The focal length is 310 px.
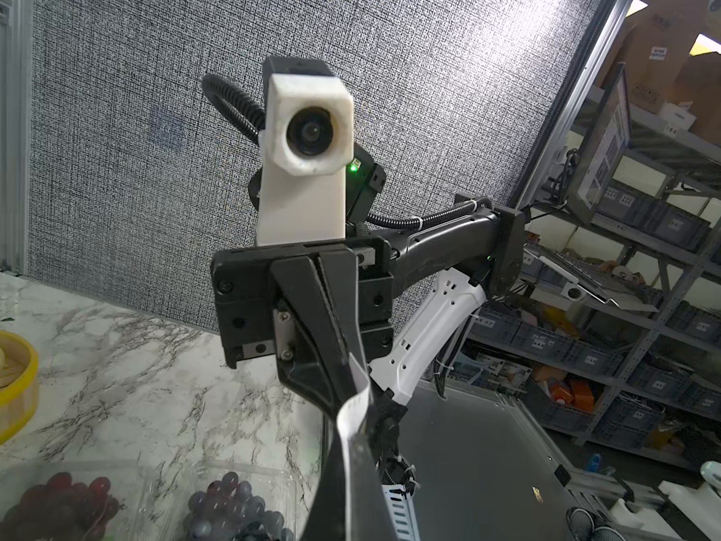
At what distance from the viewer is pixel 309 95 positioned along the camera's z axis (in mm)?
115

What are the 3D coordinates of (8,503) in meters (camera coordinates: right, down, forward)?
(-0.350, 0.216, 0.280)

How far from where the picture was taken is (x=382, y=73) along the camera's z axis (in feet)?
1.963

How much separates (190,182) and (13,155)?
12.32 inches

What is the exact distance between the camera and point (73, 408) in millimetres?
385

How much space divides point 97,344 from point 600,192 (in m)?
1.049

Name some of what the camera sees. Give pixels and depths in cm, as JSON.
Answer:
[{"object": "red grape box", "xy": [49, 500], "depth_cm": 24.8}]

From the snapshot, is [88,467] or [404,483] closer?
[88,467]

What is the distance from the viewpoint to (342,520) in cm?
5.5

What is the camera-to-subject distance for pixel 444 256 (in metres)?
0.372

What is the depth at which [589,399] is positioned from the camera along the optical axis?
88.19 inches

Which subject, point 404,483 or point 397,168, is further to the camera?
point 397,168

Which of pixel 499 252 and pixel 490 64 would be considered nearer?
pixel 499 252

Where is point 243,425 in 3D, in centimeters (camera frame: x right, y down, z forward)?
(-18.4, 22.8, 46.6)

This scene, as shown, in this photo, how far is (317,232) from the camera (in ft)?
0.524

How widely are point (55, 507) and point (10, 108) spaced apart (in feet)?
2.135

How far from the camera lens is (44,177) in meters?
0.576

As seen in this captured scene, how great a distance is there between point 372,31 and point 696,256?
245.4cm
